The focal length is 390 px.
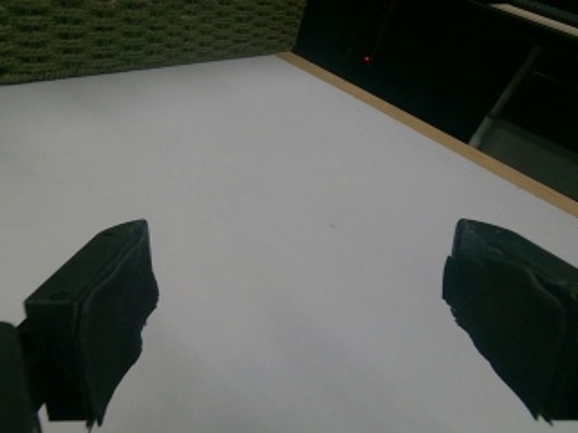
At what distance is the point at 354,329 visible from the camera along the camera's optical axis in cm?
20.8

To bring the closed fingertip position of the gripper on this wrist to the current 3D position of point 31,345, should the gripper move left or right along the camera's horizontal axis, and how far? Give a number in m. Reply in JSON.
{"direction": "left", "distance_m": 0.044}

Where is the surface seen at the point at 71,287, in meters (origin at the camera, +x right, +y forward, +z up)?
(-0.037, 0.063, -0.012)

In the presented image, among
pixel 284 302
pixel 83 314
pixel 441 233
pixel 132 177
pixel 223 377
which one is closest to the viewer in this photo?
pixel 83 314

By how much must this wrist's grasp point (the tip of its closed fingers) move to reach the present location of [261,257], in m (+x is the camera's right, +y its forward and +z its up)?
(-0.018, 0.117, -0.017)

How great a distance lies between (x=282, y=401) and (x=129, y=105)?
0.263m

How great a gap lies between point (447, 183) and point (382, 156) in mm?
63

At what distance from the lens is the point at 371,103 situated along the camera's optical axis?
52.4 centimetres

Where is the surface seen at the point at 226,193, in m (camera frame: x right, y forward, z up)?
(-0.043, 0.266, 0.015)

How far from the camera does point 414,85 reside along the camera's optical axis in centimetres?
167.4

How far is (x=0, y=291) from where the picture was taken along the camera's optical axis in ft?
0.543

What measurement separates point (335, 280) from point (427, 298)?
0.058 metres

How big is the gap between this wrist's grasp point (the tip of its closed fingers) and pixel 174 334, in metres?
0.096

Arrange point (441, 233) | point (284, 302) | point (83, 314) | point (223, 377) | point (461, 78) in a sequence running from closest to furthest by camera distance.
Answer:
point (83, 314), point (223, 377), point (284, 302), point (441, 233), point (461, 78)

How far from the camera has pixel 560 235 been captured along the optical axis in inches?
13.63

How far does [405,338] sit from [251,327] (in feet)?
0.275

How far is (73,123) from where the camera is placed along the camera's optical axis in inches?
10.90

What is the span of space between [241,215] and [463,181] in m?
0.234

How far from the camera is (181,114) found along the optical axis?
13.08 inches

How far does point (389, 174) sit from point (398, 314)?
6.25 inches

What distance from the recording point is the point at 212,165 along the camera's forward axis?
28.7 centimetres

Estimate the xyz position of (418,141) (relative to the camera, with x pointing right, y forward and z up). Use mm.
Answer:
(136, 425, 80)

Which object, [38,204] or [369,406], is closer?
[369,406]

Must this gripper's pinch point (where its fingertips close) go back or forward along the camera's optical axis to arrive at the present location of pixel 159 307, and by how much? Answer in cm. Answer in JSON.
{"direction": "forward", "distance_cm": 7.1}

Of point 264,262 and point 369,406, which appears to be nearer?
point 369,406

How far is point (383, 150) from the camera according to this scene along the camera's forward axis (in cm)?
38.4
